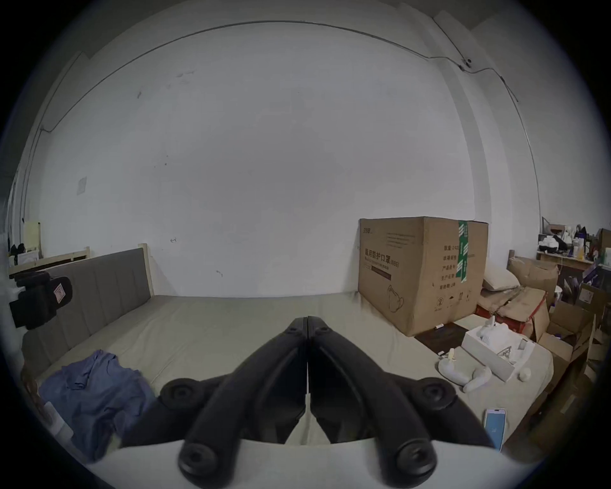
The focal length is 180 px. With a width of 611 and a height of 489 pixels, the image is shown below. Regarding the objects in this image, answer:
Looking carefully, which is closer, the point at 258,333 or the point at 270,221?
the point at 258,333

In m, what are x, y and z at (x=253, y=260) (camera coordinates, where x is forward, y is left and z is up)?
(1.106, 0.330, -0.101)

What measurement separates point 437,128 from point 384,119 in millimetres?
619

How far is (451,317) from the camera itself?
0.64m

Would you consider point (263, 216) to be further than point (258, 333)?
Yes

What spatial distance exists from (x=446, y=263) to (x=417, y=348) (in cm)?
36.1

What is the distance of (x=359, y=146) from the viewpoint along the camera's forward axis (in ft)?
3.65

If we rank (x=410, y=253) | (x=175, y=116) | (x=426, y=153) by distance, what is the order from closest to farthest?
1. (x=410, y=253)
2. (x=175, y=116)
3. (x=426, y=153)

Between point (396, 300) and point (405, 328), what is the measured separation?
13.8 centimetres

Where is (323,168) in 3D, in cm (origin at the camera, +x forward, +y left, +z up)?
(110.5, -11.7, 49.8)

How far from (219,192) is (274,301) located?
2.524ft

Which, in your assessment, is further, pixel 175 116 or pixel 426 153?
pixel 426 153

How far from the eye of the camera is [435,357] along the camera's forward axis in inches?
17.85

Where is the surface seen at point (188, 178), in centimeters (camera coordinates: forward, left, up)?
(98.7, 77.7, 44.3)

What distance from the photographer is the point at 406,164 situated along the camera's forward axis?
116.0 centimetres

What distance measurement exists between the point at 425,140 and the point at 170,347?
2127 mm

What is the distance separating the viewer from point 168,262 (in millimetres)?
1021

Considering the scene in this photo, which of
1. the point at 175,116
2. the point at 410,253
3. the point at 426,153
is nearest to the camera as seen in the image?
the point at 410,253

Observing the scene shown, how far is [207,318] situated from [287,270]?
56.6cm

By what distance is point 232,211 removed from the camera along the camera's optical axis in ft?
3.47

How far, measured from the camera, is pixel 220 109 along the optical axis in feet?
3.14

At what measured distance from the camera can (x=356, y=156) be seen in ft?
3.67

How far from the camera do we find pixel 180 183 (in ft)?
3.22
